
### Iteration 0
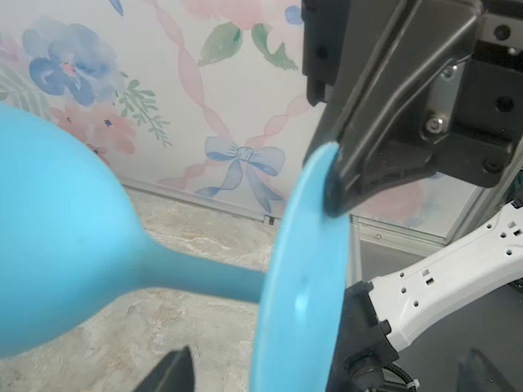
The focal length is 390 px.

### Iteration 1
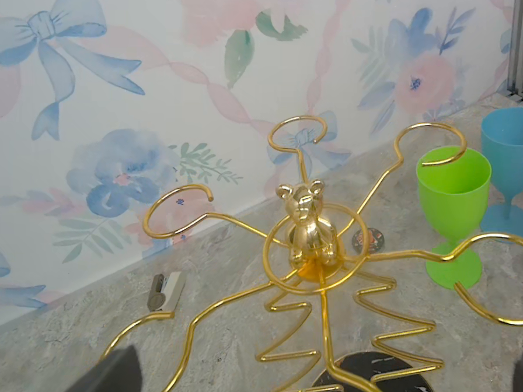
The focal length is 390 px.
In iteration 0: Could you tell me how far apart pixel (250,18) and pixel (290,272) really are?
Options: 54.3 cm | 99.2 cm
54.3 cm

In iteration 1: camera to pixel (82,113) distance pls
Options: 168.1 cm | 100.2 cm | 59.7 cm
59.7 cm

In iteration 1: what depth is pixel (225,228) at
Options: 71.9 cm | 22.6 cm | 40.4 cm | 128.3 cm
71.9 cm

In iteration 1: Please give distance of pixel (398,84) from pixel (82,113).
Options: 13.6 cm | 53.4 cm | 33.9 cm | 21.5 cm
53.4 cm

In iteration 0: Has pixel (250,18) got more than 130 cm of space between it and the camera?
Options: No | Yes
No

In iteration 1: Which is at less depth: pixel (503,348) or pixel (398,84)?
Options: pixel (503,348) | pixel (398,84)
pixel (503,348)

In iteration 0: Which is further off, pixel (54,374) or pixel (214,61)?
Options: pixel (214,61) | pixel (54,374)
pixel (214,61)

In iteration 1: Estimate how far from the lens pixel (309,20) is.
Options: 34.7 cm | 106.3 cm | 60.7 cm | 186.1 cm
60.7 cm

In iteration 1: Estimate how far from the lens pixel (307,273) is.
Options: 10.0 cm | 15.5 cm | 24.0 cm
24.0 cm

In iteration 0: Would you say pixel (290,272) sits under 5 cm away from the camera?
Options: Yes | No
No

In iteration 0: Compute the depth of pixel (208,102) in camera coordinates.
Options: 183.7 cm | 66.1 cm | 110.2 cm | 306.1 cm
66.1 cm

